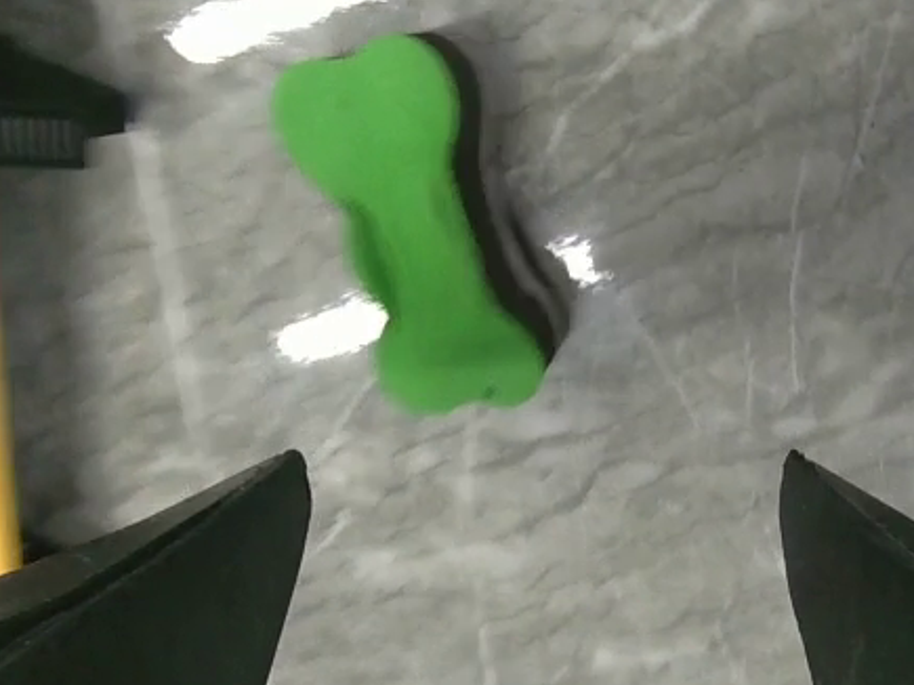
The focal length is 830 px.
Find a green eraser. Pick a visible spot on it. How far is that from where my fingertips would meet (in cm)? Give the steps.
Where the fingertips would meet: at (540, 478), depth ≈ 14.9 cm
Green eraser: at (377, 122), depth ≈ 14.4 cm
Ahead = object depth - fingertip depth = 14.4 - 14.9 = -0.5 cm
Right of the fingertips ≈ -2.8 cm
Down from the fingertips ≈ -6.3 cm
Straight-line distance = √(ahead² + right² + down²) = √((-0.5)² + (-2.8)² + (-6.3)²) = 6.9 cm
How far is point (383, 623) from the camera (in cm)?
24.0
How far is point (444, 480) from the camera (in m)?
0.209
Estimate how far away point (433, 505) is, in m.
0.214
